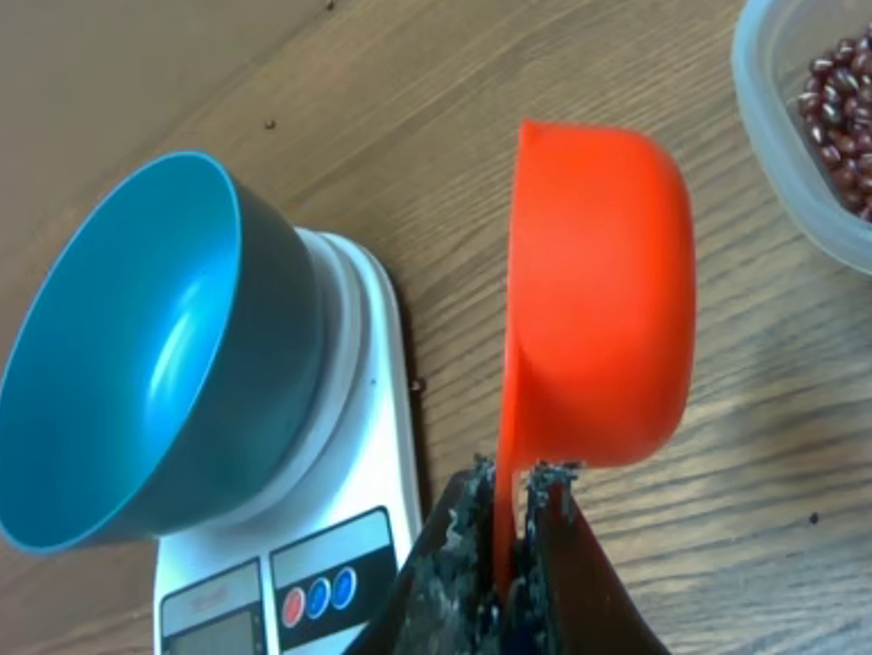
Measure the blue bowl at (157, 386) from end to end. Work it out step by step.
Real span ≈ 15.4 cm
Edge pixels: (56, 551), (261, 203)
Apparent span = √((261 − 56)² + (551 − 203)²) = 404 px
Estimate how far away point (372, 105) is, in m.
0.45
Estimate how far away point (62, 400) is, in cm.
34.5
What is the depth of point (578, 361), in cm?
9.3
